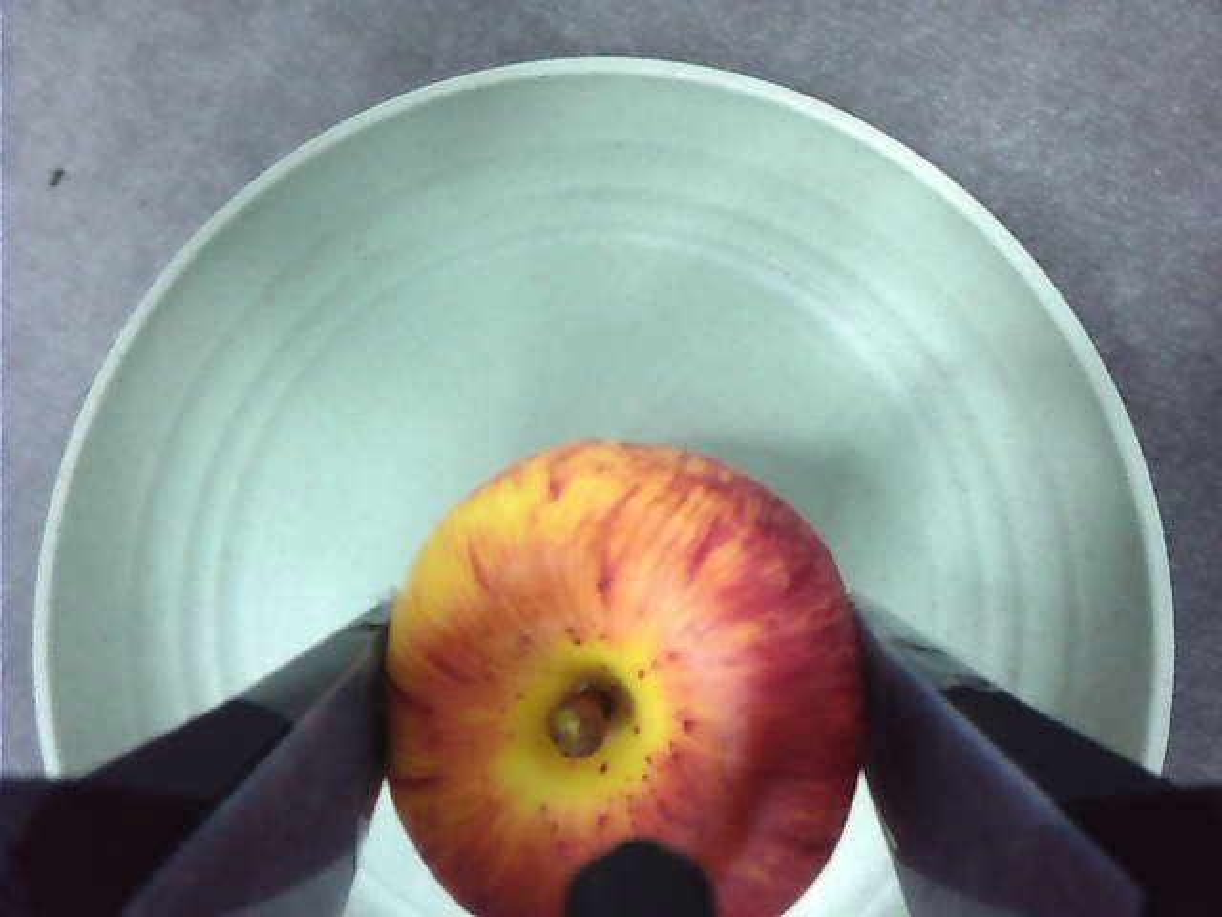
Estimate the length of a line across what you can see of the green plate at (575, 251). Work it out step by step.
Actual size ≈ 18.9 cm
Edge pixels: (80, 415), (1125, 414)
Size in the image = sqrt((1125 - 80)^2 + (415 - 414)^2) = 1045 px
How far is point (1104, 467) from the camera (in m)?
0.144
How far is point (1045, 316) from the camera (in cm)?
14.5
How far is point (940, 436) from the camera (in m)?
0.163
